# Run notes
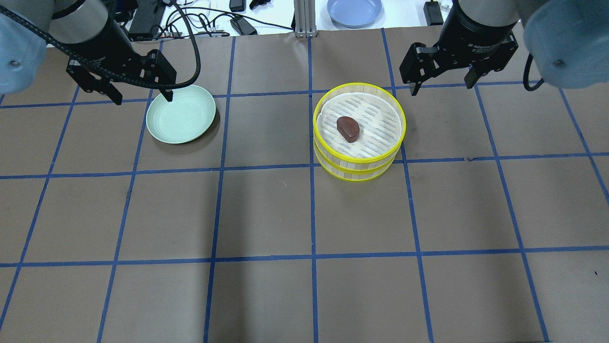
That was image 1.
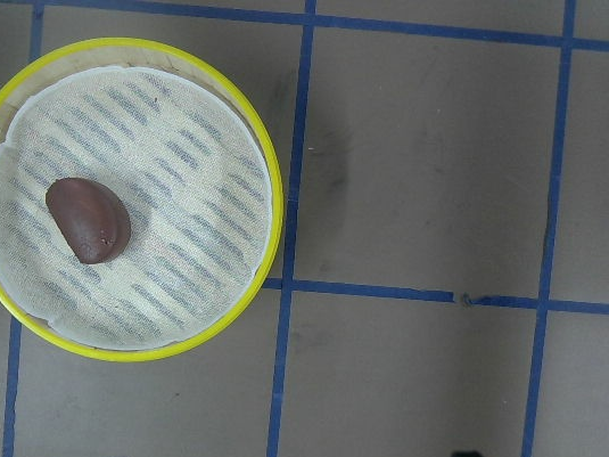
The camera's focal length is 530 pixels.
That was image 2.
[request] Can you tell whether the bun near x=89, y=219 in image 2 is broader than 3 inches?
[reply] No.
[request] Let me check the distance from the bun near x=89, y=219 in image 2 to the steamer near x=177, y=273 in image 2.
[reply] 3.1 inches.
